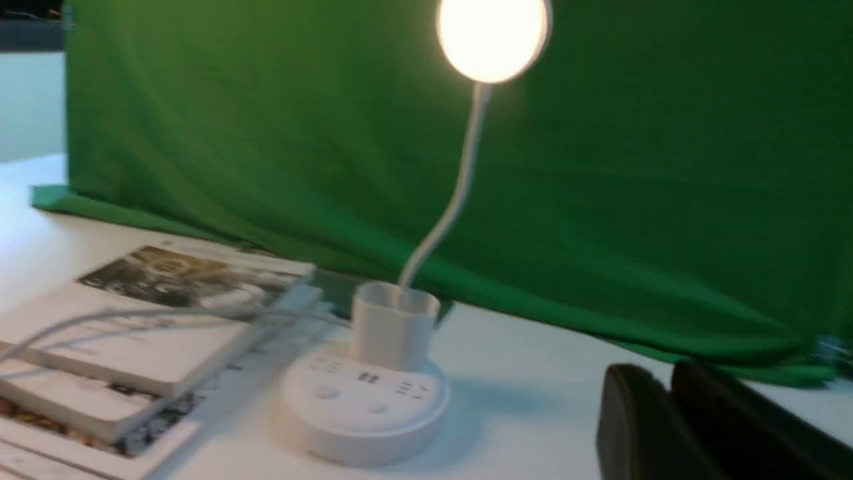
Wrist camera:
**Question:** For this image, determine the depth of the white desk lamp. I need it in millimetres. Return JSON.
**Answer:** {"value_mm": 459}

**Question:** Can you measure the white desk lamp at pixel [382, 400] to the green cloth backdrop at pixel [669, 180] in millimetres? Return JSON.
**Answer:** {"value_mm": 357}

